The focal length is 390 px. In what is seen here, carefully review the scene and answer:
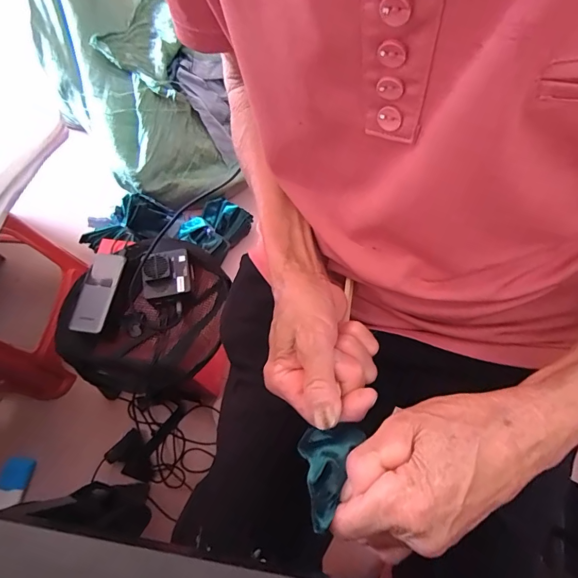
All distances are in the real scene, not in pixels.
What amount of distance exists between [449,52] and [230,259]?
3.092 feet

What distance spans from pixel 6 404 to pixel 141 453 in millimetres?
377

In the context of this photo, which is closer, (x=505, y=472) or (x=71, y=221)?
(x=505, y=472)

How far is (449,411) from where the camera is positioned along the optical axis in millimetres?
209

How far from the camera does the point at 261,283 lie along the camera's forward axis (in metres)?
0.380

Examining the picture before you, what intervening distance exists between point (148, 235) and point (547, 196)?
978 mm

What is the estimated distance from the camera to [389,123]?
200 millimetres

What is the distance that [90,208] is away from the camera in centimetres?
114.1

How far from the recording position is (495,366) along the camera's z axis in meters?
0.322

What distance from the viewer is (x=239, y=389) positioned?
38.9cm

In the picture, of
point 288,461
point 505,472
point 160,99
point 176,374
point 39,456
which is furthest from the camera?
point 160,99

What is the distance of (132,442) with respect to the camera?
0.863 metres

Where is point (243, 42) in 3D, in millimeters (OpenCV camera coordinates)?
(-24, -134, 212)

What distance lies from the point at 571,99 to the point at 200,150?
99.1cm

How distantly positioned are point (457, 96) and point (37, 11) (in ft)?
3.820

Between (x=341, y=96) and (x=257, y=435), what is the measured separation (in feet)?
0.944

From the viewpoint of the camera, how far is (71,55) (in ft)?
3.164

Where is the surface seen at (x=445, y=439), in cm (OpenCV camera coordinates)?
(7.9, 7.6, 19.7)

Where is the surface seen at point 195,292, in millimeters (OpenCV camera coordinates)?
(-153, 5, 637)

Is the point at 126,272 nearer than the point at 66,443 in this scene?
Yes

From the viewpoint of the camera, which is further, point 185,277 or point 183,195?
point 183,195

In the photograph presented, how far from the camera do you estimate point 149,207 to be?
102.7cm

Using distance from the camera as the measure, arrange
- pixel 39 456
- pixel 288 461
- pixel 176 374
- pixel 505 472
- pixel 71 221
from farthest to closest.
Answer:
1. pixel 71 221
2. pixel 39 456
3. pixel 176 374
4. pixel 288 461
5. pixel 505 472
